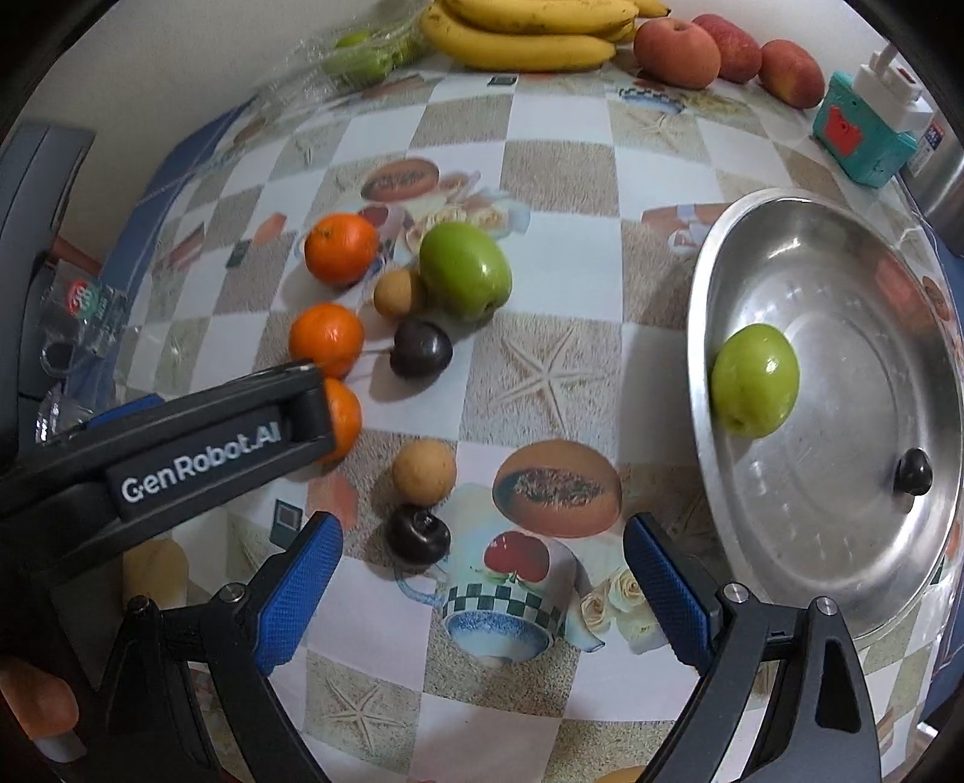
- Can you tell how far the green fruit at (755, 379) is from the camera in centimetres? Round it. Answer in a sentence.
- The image puts the green fruit at (755, 379) at a depth of 11 centimetres.
- Is the dark plum at (421, 356) more than 6 centimetres in width?
- No.
- What's the camera's distance to the tan round fruit at (397, 294) in centimetres? Round it. Answer in a sentence.
- The z-distance from the camera to the tan round fruit at (397, 294) is 15 centimetres.
- Could you estimate how far the dark plum at (421, 356) is from the camera in centimetres? Round it. Answer in a sentence.
- From the lens, the dark plum at (421, 356) is about 15 centimetres away.
